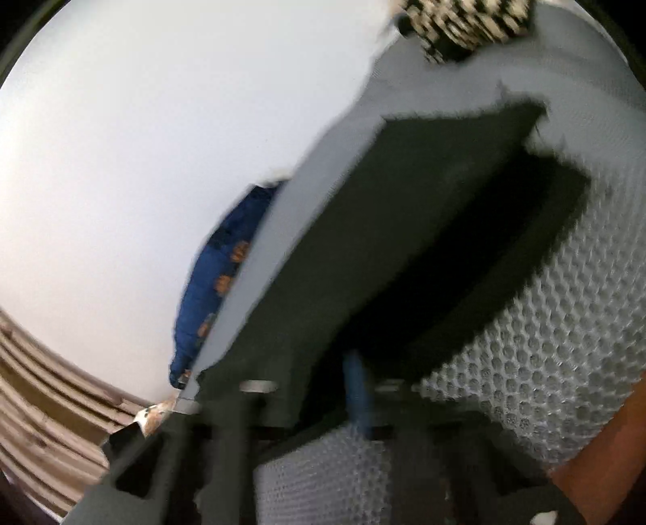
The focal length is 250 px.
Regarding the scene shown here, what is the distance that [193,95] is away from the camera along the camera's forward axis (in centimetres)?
42.2

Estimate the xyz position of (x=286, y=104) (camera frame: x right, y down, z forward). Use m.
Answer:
(-0.082, -0.402, 0.487)

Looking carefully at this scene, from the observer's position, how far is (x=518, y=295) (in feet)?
0.248

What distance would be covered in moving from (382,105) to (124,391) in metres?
1.656

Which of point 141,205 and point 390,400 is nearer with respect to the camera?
point 390,400

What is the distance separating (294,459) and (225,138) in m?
0.627

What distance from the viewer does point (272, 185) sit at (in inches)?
21.96

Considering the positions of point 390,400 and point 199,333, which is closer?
point 390,400

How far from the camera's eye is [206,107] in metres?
0.448

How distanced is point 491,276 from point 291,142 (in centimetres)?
57.5

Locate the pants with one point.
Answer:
(404, 242)

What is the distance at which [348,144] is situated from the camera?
1.059ft

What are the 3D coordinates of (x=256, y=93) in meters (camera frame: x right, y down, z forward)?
(-0.153, -0.426, 0.457)

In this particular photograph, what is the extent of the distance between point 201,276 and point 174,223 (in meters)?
0.171

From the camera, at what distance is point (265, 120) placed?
50.0cm

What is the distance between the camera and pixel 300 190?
0.417 meters

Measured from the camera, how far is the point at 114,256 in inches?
23.16

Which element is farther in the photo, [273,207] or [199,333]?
[199,333]
